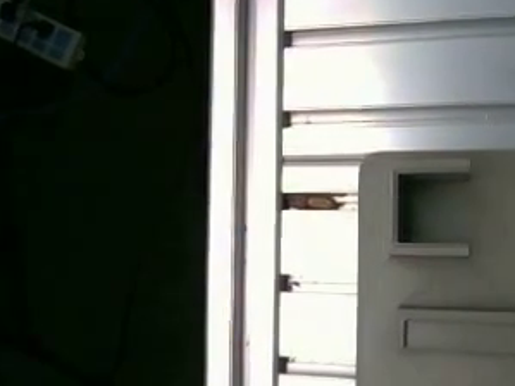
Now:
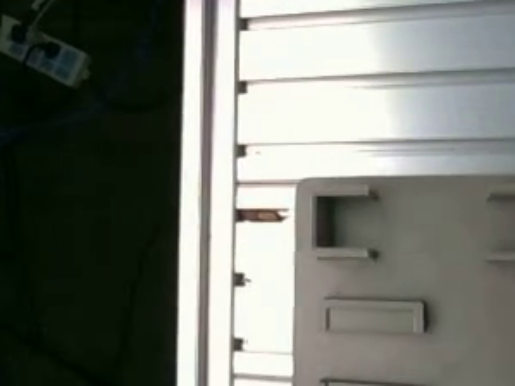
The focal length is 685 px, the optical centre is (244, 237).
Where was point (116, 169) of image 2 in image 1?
[114, 157]
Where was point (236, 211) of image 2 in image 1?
[281, 195]
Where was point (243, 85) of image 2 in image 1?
[289, 36]
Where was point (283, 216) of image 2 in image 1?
[341, 202]
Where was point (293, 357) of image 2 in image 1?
[357, 382]
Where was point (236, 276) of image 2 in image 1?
[281, 279]
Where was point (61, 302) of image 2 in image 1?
[55, 300]
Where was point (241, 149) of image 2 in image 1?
[287, 117]
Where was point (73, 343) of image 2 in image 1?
[69, 344]
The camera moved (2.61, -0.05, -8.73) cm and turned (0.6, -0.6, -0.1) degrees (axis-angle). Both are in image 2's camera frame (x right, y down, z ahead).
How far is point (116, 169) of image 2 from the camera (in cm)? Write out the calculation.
Match in image 1: (114, 157)
Lens distortion: small
Without the rotation = (114, 157) rotated by (-0.6, 0.6, 0.1) degrees = (122, 164)
Parallax in x = 122 - 116 = 6 px, too small to triangulate
Estimated depth ≈ 124.9 cm
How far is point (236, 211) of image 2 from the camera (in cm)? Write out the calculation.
Match in image 1: (281, 195)
Lens distortion: small
Without the rotation = (281, 195) rotated by (-0.6, 0.6, 0.1) degrees = (288, 202)
Parallax in x = 288 - 236 = 52 px
Pixels from centre = 288 - 244 = 44 px
Depth = (focal length · move right - pixels from centre · move ahead) / parallax = (685 · 2.61 - 44 · (-8.73)) / 52 = (1787.85 - (-384.12)) / 52 = 2171.97 / 52 = 41.8 cm
